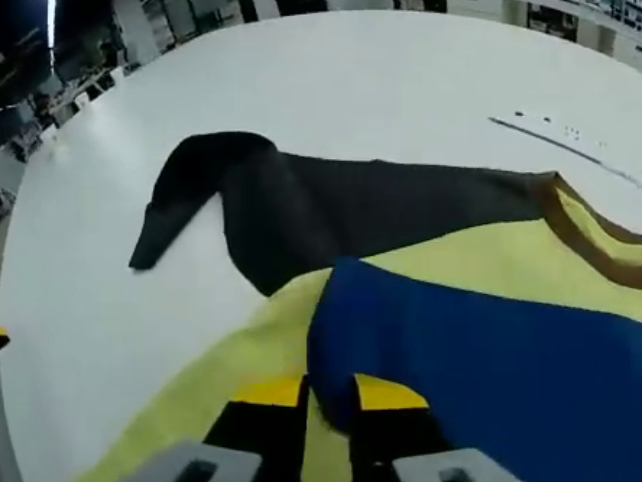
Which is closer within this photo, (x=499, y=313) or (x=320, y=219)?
(x=499, y=313)

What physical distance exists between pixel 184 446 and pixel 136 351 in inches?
5.85

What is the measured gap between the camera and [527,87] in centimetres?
29.2

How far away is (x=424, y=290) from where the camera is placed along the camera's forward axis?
15.6 cm

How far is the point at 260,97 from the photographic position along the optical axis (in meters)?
0.390

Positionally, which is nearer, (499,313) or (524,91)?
(499,313)

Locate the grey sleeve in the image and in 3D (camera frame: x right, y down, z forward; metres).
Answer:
[321,210], at (0.001, -0.020, 0.206)

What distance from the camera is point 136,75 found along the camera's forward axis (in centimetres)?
100.3

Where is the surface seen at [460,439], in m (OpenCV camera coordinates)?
(0.060, 0.085, 0.101)

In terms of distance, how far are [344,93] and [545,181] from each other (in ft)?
0.839

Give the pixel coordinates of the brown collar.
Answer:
[610,248]

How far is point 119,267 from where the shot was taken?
22.6cm

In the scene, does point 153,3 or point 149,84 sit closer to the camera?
point 149,84

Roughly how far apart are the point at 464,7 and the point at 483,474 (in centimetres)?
222.2

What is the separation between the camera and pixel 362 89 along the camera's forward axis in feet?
1.121

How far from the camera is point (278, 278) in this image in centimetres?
18.0

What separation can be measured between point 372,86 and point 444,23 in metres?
0.449

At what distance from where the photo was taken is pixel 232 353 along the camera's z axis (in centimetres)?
15.5

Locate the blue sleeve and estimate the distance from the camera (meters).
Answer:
(540, 369), 0.110 meters

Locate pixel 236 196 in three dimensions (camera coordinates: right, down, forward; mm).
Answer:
(-63, -33, 219)
